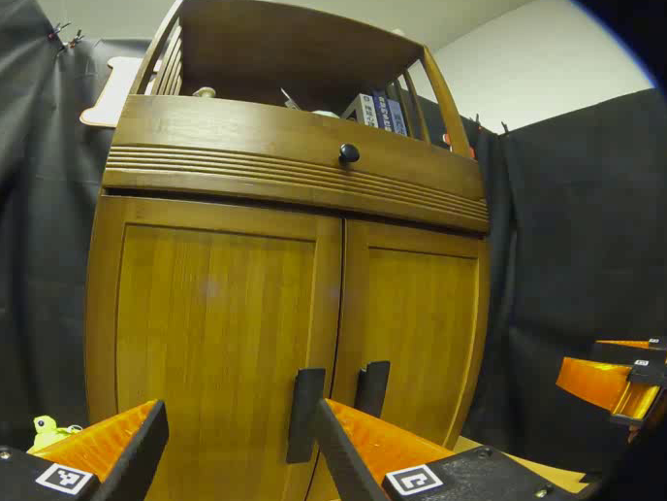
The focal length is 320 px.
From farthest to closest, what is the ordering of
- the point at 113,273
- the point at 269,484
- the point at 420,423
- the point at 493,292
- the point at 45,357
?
the point at 493,292, the point at 45,357, the point at 420,423, the point at 269,484, the point at 113,273

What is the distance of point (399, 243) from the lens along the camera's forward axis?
1.252ft

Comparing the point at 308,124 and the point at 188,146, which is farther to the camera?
the point at 308,124

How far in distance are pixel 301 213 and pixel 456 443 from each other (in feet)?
1.61

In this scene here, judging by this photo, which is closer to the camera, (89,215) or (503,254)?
(89,215)

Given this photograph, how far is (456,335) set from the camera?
41.0cm

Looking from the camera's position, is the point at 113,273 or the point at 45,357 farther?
the point at 45,357

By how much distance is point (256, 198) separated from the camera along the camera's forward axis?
0.31 meters

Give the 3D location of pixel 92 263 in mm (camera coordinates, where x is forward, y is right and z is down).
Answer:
(220, -217, 12)

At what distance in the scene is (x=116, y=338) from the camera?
0.22 meters

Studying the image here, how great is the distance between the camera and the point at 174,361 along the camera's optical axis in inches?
9.69

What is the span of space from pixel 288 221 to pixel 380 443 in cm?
25.7

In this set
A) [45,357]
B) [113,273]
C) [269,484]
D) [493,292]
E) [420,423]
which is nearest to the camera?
[113,273]

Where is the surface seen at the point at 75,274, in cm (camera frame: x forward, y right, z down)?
(50.5, -56.0, 5.6)

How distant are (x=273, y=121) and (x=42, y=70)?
775mm

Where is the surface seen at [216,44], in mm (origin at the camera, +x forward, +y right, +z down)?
(527, -218, -545)

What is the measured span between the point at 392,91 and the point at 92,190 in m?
0.81

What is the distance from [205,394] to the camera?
0.25 metres

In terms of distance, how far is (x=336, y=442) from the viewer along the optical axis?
0.357 ft

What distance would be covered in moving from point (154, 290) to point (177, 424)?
0.527ft

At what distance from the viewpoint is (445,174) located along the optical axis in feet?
1.44

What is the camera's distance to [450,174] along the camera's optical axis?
17.47 inches

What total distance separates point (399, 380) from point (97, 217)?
0.40m
